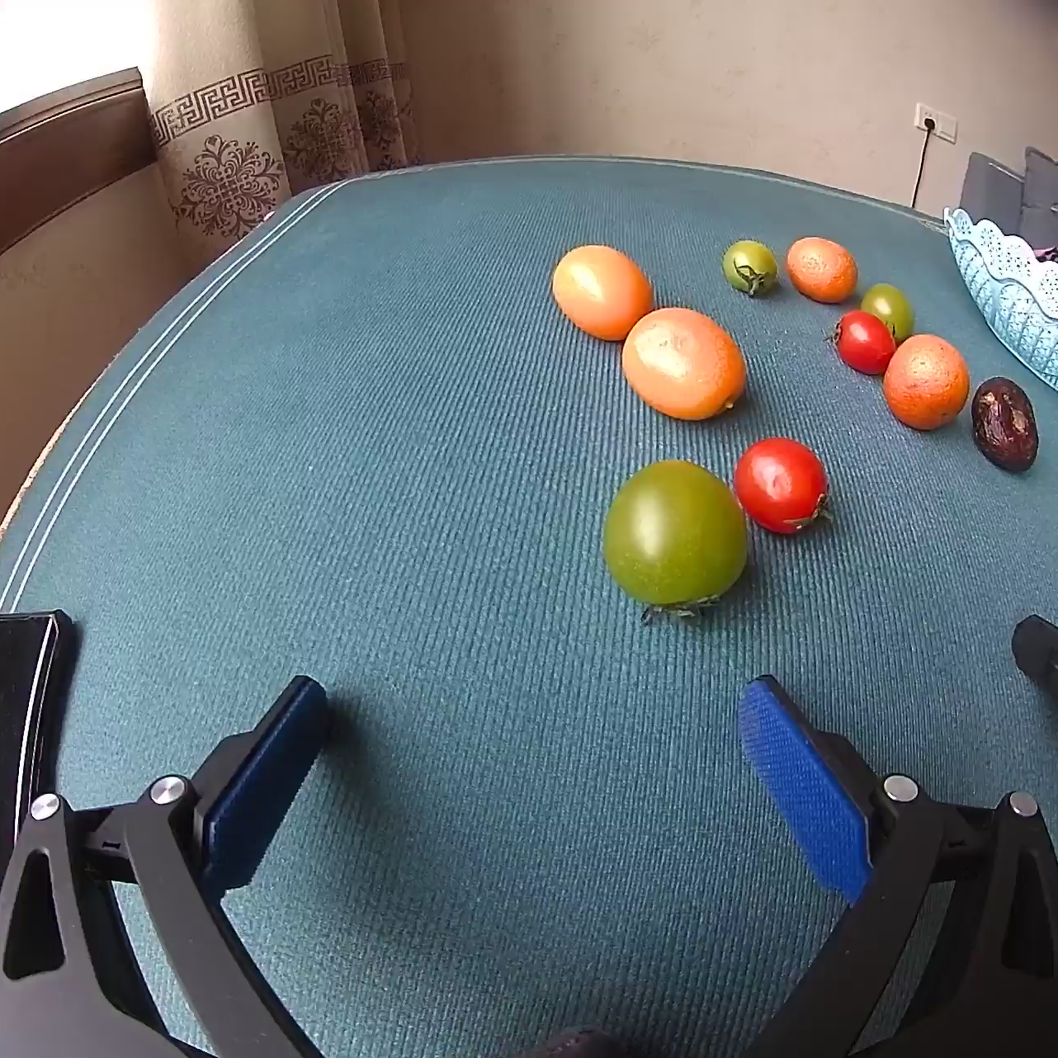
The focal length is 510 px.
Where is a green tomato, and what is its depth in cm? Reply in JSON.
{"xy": [673, 531], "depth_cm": 10.9}
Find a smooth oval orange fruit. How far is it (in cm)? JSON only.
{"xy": [678, 359], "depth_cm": 14.8}
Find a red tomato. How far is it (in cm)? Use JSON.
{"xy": [779, 474], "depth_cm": 12.7}
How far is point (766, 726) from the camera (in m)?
0.09
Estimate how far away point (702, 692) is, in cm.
11.5
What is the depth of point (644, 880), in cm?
9.1
